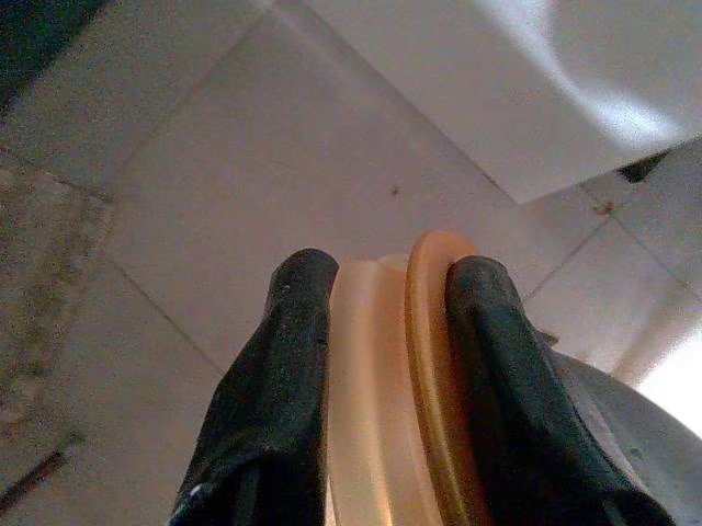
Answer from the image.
In camera coordinates, the spot at (414,124) has a depth of 670 mm.
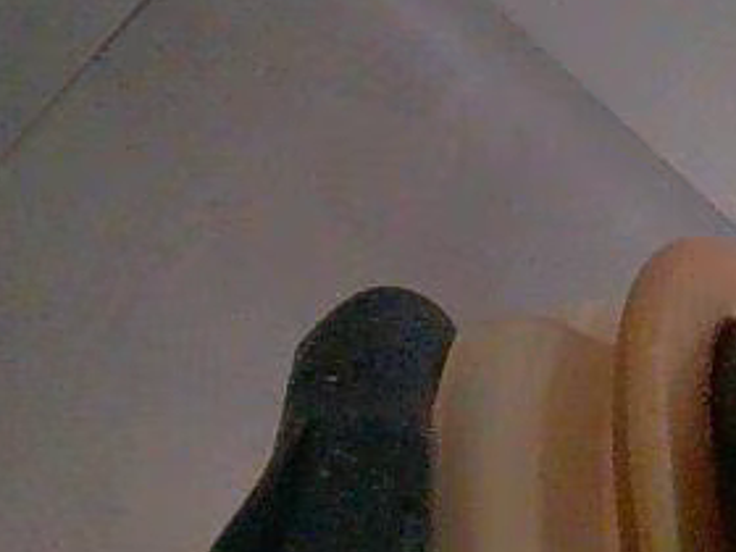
In camera coordinates, the spot at (461,364) has a depth of 95 mm.
